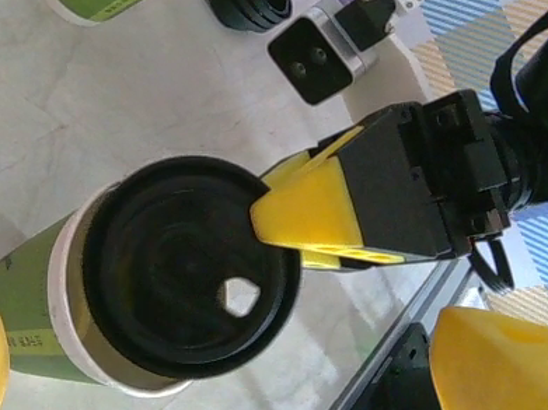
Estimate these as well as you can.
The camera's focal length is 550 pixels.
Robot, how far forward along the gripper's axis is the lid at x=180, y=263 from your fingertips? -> 9.6 cm
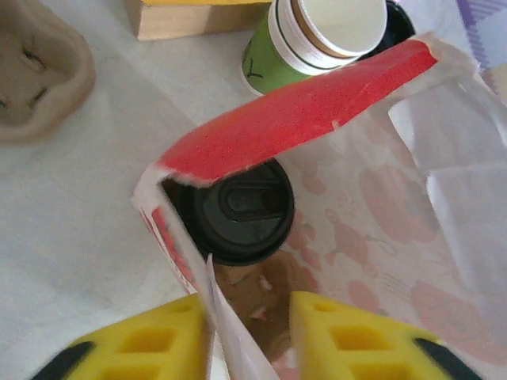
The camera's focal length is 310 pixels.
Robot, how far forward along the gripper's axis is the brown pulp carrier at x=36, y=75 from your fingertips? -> 20.8 cm
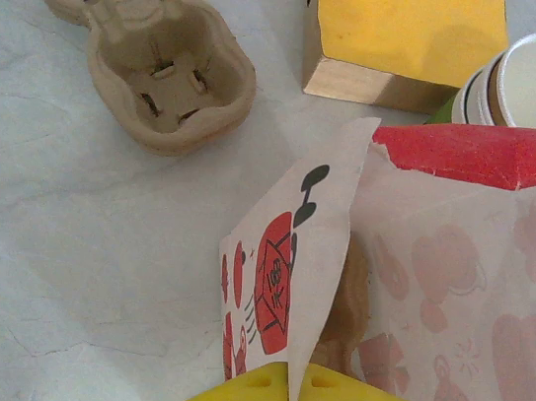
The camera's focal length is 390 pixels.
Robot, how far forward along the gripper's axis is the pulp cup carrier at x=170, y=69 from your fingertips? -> 27.3 cm
